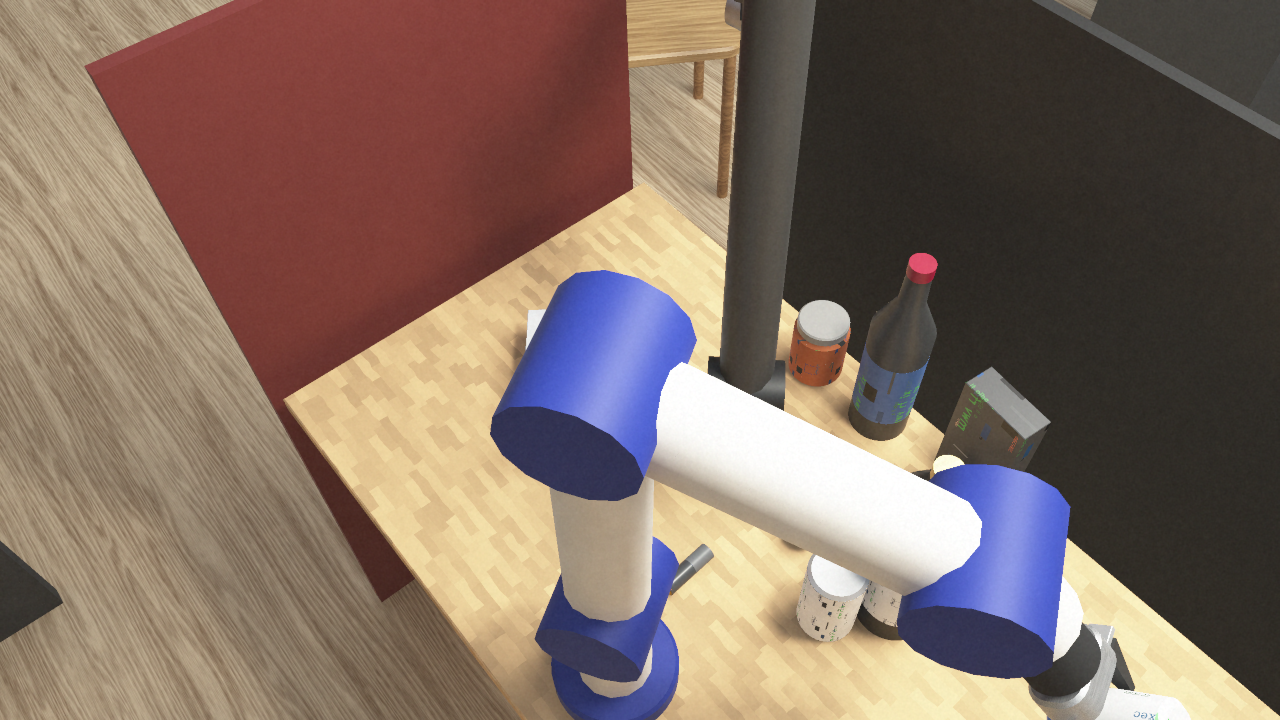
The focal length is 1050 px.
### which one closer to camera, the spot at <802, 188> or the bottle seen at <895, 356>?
the bottle seen at <895, 356>

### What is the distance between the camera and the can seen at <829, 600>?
approximately 109.4 cm

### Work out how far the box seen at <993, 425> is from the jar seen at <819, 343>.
approximately 24.2 cm

